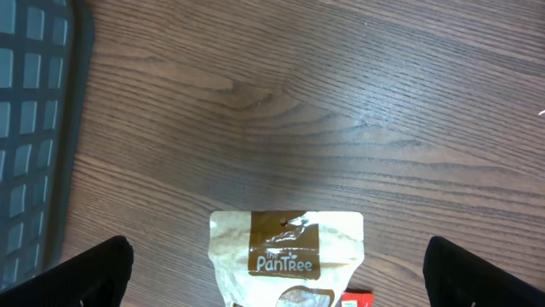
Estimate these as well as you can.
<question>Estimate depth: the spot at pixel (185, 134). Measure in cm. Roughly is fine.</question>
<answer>28 cm</answer>
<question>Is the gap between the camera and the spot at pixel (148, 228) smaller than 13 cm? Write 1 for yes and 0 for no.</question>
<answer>0</answer>
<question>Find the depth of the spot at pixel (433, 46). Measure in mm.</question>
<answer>245 mm</answer>
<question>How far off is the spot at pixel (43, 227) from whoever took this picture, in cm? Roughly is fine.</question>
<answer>27 cm</answer>
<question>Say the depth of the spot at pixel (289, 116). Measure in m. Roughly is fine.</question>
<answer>0.27 m</answer>
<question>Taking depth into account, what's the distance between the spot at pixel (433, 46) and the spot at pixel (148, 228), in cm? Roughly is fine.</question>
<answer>34 cm</answer>
